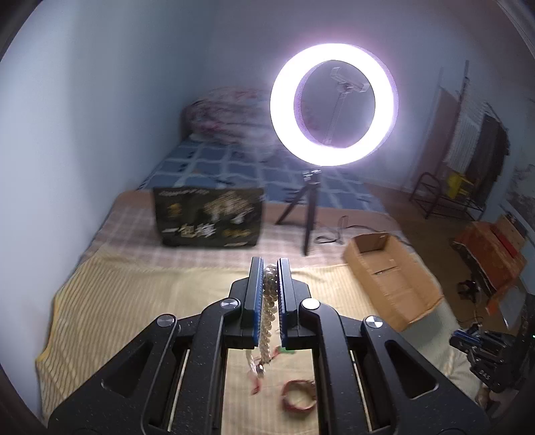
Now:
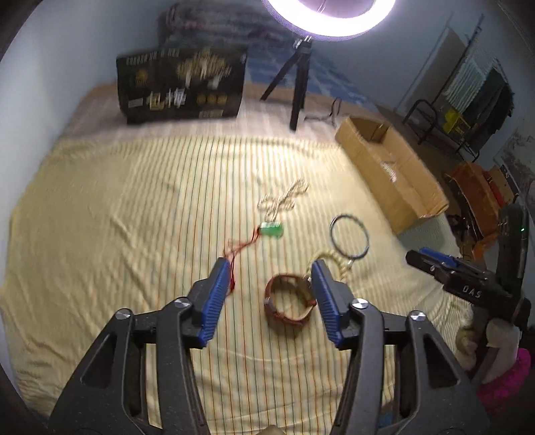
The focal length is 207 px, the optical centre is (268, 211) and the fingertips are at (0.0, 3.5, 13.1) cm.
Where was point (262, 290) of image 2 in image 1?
[280, 391]
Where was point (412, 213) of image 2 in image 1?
[404, 321]
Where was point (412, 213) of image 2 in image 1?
[403, 320]
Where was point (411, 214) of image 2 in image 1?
[403, 321]
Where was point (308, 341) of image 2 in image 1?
[313, 422]
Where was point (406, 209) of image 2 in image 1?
[398, 318]
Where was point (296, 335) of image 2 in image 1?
[304, 418]
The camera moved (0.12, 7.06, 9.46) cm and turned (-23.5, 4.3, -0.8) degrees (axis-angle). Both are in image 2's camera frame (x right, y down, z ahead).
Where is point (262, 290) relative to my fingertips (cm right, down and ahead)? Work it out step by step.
Same point in image 1: (280, 391)
Lens distortion: too large to triangulate
Depth ≈ 22.2 cm
Right of the camera ≈ -0.7 cm
Down from the camera ≈ 8.9 cm
Offset = (right, down, depth) − fingertips = (-0.7, 8.9, 22.2) − (0.0, 3.5, 13.1) = (-0.7, 5.4, 9.1) cm
Between the fingers? no
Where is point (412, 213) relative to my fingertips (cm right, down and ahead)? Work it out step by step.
Same point in image 1: (404, 321)
Lens distortion: too large to triangulate
Depth ≈ 26.9 cm
Right of the camera ≈ 22.9 cm
Down from the camera ≈ 0.3 cm
Offset = (right, down, depth) − fingertips = (22.9, 0.3, 26.9) − (0.0, 3.5, 13.1) = (22.9, -3.2, 13.8) cm
Between the fingers? no
